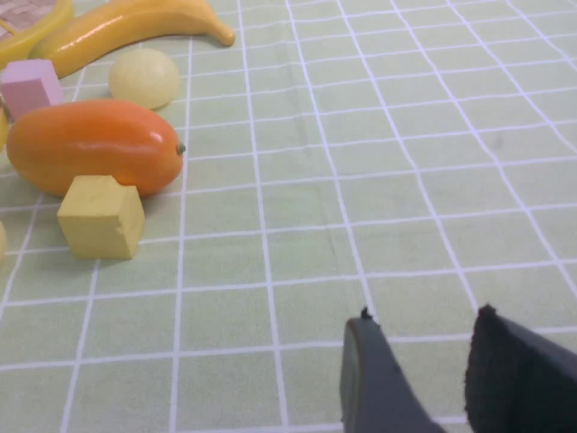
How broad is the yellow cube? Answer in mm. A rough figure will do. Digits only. 51
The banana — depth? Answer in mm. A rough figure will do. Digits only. 488
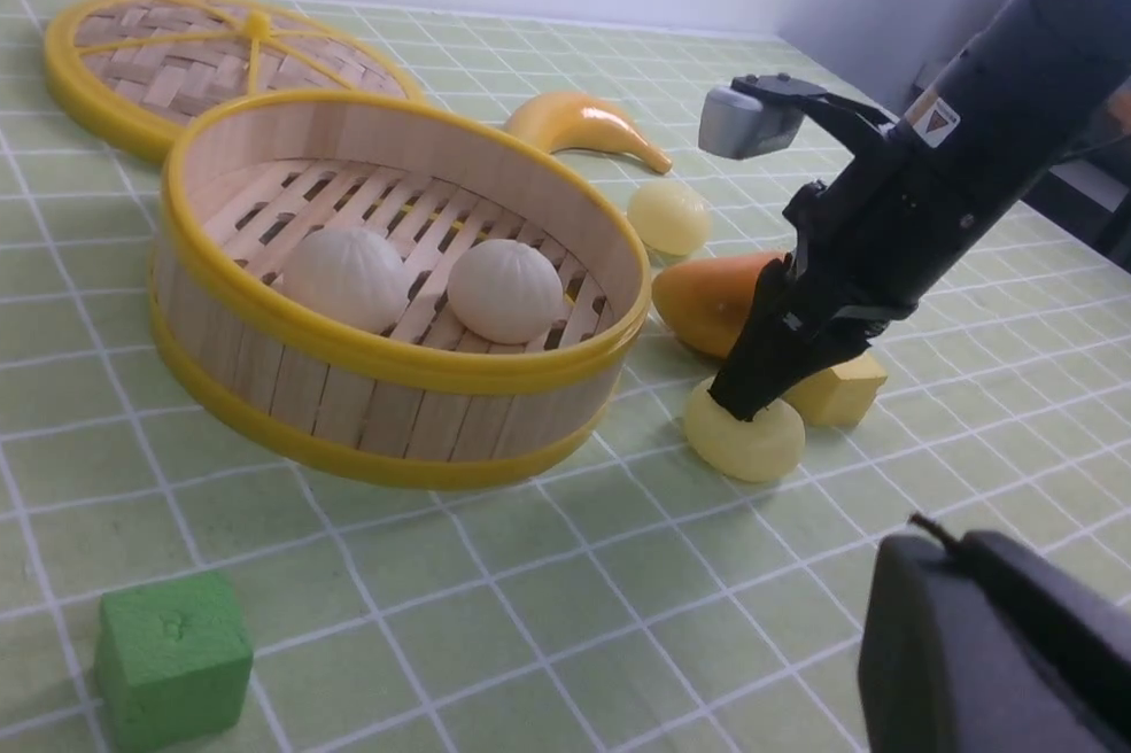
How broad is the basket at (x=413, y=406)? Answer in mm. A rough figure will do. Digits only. 196
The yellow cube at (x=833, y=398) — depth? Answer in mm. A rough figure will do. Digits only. 550
